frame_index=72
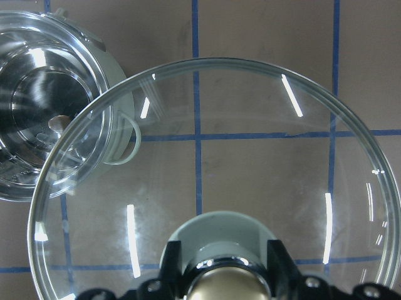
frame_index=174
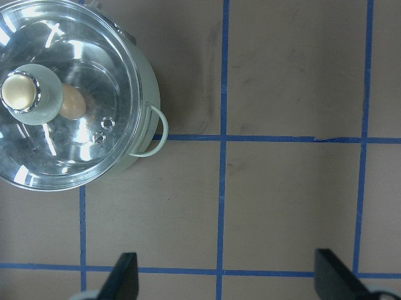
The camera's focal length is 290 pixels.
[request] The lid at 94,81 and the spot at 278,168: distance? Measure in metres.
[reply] 0.331
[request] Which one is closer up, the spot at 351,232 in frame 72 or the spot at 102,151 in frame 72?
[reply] spot at 102,151 in frame 72
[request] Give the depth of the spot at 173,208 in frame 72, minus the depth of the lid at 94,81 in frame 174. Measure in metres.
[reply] 0.070
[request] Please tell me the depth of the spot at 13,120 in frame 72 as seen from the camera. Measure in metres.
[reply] 0.456
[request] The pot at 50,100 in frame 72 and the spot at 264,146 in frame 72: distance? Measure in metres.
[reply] 0.361
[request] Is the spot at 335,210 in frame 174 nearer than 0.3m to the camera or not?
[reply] no
